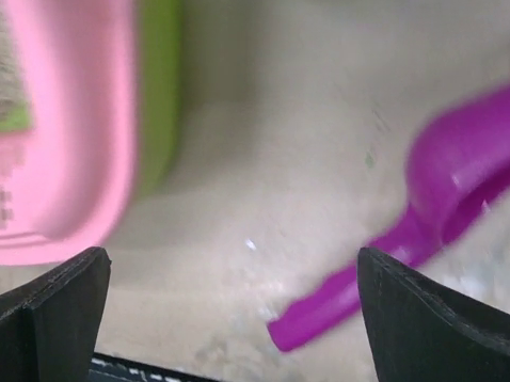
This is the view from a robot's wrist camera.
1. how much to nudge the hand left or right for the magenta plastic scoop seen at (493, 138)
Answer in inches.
That's 4.0 inches right.
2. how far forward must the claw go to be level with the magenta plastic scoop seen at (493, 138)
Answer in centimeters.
Still 5.3 centimeters.
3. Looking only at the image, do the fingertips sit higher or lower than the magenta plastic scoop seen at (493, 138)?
The fingertips are lower in the image.
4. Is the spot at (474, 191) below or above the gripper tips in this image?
In the image, the spot at (474, 191) is above the gripper tips.
